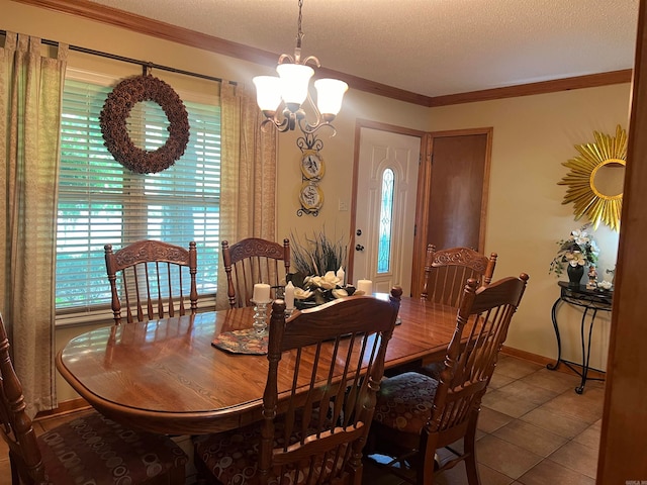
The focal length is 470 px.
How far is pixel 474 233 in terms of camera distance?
15.2 feet

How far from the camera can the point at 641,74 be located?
0.70 meters

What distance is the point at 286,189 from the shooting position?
12.6 ft

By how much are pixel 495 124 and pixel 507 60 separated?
1.00 m

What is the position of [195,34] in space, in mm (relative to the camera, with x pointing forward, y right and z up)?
(3182, -870, 1413)

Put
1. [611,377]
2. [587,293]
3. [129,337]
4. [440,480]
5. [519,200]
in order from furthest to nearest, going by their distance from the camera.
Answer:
1. [519,200]
2. [587,293]
3. [440,480]
4. [129,337]
5. [611,377]

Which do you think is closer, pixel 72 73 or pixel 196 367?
pixel 196 367

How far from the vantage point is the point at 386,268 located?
4766 mm

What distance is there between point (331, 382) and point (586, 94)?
3.64m

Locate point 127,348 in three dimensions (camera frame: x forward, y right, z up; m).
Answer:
(1.77, -0.74, -0.40)

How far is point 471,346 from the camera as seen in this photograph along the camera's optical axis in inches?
85.5

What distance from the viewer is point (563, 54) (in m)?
3.30

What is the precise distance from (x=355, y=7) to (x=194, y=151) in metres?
1.45

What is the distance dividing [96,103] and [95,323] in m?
1.37

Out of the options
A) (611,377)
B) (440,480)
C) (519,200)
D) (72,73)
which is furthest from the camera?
(519,200)

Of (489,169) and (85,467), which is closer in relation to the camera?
(85,467)

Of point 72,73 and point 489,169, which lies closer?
point 72,73

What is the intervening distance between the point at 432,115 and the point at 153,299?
3.38 m

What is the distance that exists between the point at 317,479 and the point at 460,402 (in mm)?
699

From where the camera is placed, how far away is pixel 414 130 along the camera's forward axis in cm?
484

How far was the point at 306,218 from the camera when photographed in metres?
4.02

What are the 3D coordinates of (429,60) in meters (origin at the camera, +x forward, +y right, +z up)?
(3.57, 0.81, 1.39)

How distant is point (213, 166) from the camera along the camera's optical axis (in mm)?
3428
